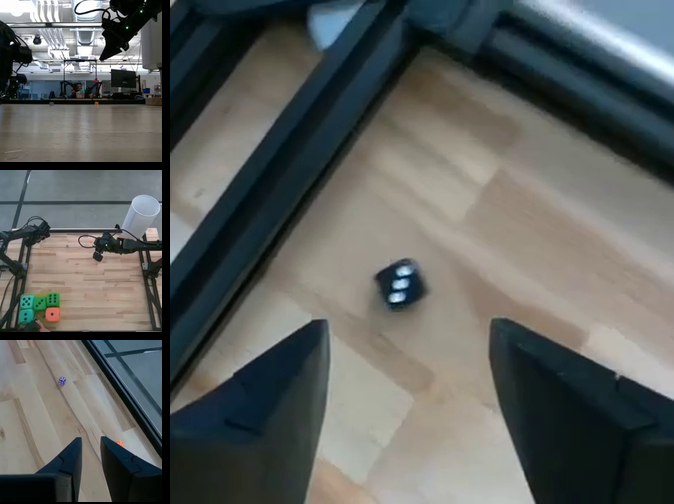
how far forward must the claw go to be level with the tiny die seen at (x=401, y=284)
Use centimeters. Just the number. 3.2
